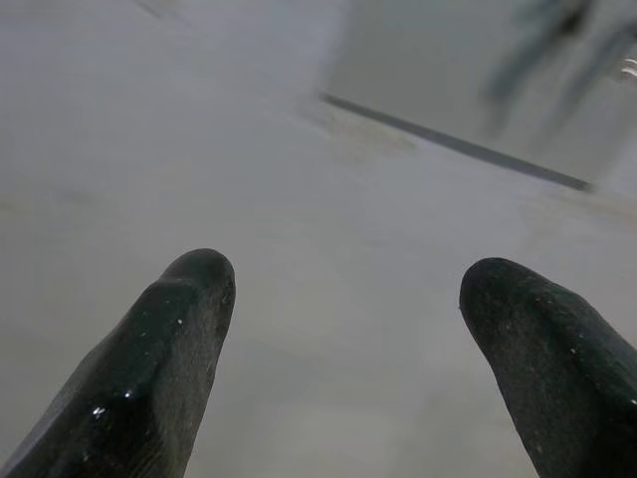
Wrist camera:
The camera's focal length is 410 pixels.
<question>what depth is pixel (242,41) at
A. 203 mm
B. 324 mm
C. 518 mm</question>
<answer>B</answer>
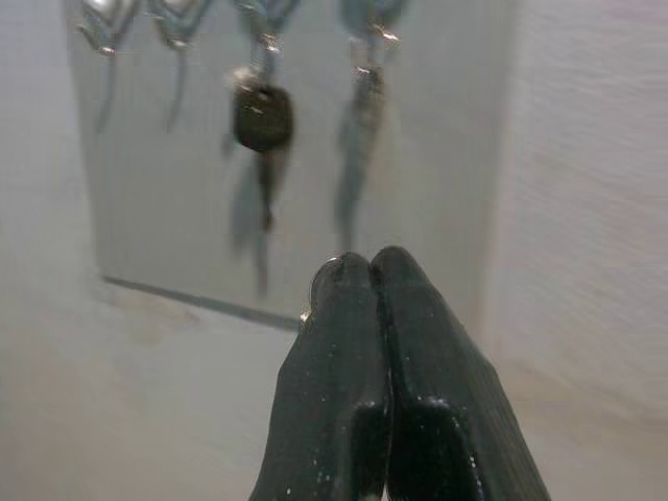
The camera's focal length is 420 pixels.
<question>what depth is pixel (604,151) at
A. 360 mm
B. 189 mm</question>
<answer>B</answer>
